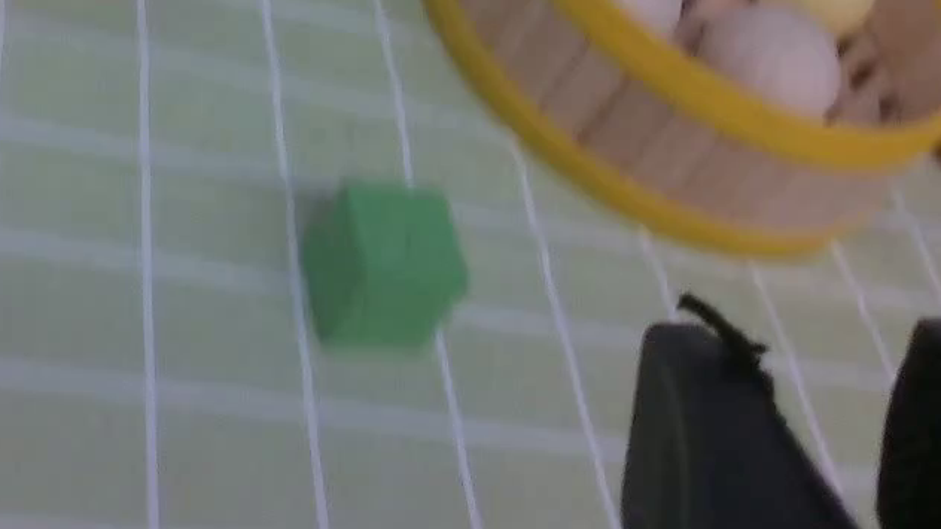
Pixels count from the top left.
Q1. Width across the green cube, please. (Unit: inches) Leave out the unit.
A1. 2.0

